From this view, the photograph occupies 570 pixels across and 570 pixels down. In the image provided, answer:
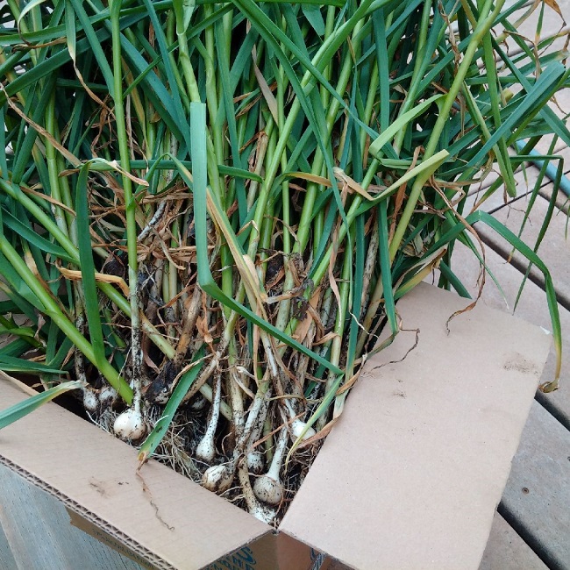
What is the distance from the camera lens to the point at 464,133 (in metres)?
0.71

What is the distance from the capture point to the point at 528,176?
158 centimetres

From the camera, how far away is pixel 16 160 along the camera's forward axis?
0.72 m

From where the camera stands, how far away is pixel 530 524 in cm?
103

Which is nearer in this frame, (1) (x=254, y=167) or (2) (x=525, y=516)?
(1) (x=254, y=167)

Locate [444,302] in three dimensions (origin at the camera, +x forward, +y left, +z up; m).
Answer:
(0.77, -0.21, -0.02)

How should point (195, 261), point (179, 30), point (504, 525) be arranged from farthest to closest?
point (504, 525), point (195, 261), point (179, 30)

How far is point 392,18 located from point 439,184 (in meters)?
0.20

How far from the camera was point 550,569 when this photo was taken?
0.99 m

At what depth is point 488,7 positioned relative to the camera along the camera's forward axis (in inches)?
23.5

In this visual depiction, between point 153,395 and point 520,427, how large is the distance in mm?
417

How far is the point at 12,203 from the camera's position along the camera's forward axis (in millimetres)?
748

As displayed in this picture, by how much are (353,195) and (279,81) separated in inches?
6.1

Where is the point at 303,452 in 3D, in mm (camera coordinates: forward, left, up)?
(664, -21, -188)

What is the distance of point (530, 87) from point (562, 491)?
2.49 feet

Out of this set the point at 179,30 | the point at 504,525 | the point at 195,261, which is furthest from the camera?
the point at 504,525

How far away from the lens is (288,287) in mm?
680

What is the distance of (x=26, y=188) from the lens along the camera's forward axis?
74 cm

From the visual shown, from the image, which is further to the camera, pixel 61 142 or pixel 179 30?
pixel 61 142

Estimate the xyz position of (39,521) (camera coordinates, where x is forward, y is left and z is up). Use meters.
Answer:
(0.85, 0.35, -0.34)

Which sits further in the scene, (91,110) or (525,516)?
(525,516)

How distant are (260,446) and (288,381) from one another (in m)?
0.09

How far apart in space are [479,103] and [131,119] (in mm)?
443
